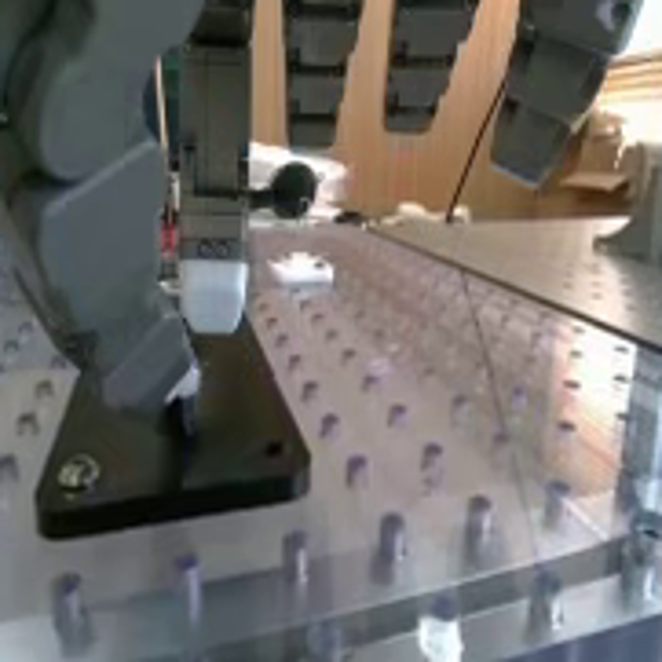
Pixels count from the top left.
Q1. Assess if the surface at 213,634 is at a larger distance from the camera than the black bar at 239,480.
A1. Nope

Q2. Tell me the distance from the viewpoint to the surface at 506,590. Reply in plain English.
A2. Estimated at 10.8 cm.

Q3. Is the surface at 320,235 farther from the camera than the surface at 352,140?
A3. Nope

